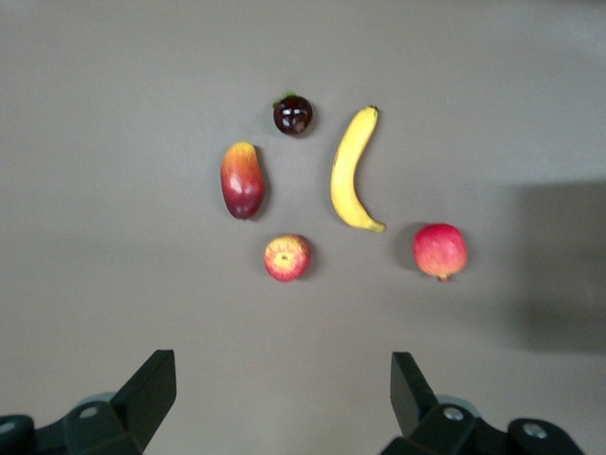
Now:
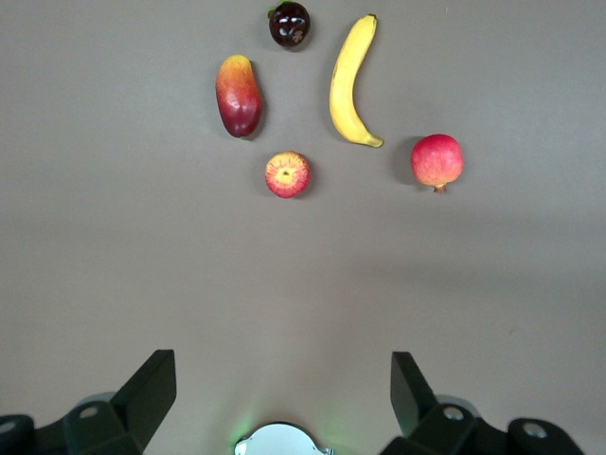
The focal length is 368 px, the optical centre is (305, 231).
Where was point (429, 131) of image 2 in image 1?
[433, 218]
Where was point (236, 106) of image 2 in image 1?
[238, 190]
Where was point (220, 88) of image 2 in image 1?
[224, 173]
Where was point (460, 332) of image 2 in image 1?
hidden
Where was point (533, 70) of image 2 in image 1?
[539, 161]
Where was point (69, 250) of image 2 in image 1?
[72, 319]
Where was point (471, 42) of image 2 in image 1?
[473, 132]
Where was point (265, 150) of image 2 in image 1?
[267, 231]
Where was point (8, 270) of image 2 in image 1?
[13, 335]
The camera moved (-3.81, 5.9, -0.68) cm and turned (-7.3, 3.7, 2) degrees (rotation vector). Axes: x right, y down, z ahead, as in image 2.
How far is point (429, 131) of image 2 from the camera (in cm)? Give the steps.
Same point in image 1: (433, 218)
Lens distortion: small
With the camera's turn undone = (433, 218) rotated by (7.3, -3.7, -2) degrees = (407, 167)
Parallax in y = 167 − 131 = 36 px
Pixels from centre = 167 − 231 = -64 px
Depth = (focal length × move down − pixels from centre × move ahead) / parallax = (368 × 5.9 − (-64) × (-0.68)) / 36 = (2171.2 − 43.52) / 36 = 2127.68 / 36 = 59.1 cm
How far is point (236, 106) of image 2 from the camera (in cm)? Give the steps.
Same point in image 1: (238, 190)
Lens distortion: small
With the camera's turn undone = (238, 190) rotated by (7.3, -3.7, -2) degrees = (209, 144)
Parallax in y = 144 − 106 = 38 px
Pixels from centre = 144 − 231 = -87 px
Depth = (focal length × move down − pixels from centre × move ahead) / parallax = (368 × 5.9 − (-87) × (-0.68)) / 38 = (2171.2 − 59.16) / 38 = 2112.04 / 38 = 55.6 cm
